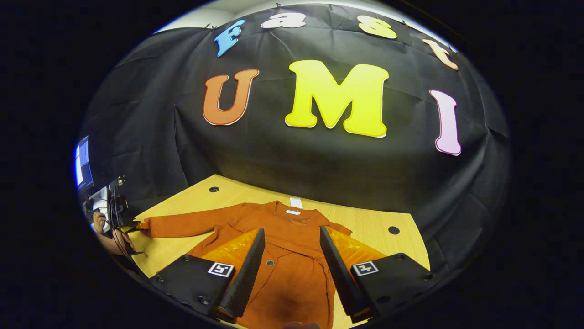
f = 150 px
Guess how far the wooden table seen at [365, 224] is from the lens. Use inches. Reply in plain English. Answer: 19.0 inches, roughly.
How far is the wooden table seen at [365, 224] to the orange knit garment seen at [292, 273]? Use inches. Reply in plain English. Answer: Around 14.0 inches, point to point.
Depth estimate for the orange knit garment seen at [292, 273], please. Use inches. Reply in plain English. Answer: That's 10.8 inches.
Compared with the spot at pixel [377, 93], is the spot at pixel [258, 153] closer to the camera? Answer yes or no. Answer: No
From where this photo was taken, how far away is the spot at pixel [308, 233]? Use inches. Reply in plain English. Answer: Roughly 16.7 inches from the viewpoint.
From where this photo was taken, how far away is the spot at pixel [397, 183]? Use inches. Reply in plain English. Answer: It's 18.5 inches away.
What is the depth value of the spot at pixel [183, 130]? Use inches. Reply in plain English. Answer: The spot at pixel [183, 130] sits about 25.6 inches away.
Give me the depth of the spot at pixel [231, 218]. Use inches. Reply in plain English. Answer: Maybe 18.6 inches.
